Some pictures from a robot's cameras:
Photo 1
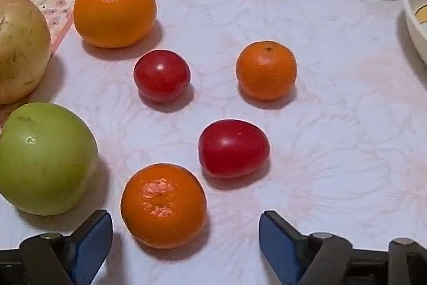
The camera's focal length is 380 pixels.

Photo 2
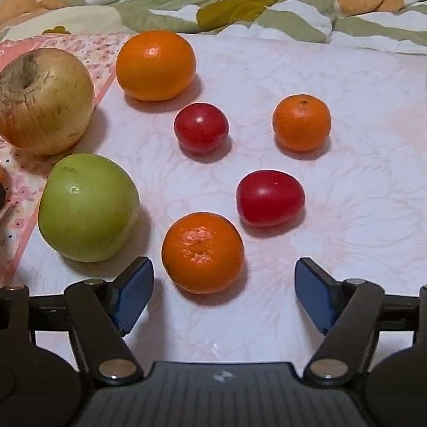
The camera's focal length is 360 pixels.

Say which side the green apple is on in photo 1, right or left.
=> Left
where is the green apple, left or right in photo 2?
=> Left
